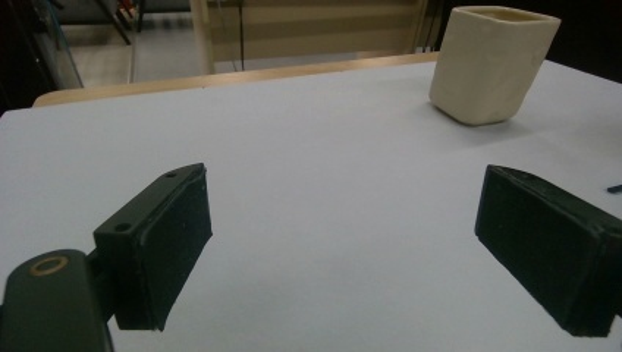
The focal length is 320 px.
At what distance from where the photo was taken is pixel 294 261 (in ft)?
0.657

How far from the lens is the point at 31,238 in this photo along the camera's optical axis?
20.4 centimetres

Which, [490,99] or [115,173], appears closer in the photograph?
[115,173]

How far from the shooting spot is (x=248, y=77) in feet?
1.667

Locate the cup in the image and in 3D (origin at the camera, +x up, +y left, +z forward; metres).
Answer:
(492,62), at (0.111, -0.176, 0.308)

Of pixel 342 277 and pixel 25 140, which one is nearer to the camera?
pixel 342 277

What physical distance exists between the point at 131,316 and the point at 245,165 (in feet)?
0.708

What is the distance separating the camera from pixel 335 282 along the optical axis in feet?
0.622

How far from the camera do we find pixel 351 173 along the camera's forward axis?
276 millimetres

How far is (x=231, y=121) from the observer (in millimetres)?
341

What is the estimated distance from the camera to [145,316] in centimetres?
6.8

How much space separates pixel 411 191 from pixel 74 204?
0.257 meters

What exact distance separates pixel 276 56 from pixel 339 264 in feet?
5.336

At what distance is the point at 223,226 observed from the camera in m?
0.221

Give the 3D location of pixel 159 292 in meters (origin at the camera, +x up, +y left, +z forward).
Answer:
(-0.026, 0.034, 0.071)

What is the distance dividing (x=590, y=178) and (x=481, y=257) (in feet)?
0.557

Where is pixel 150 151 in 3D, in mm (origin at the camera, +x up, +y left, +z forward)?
(22, 146, 288)

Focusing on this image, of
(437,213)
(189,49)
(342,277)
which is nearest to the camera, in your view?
(342,277)
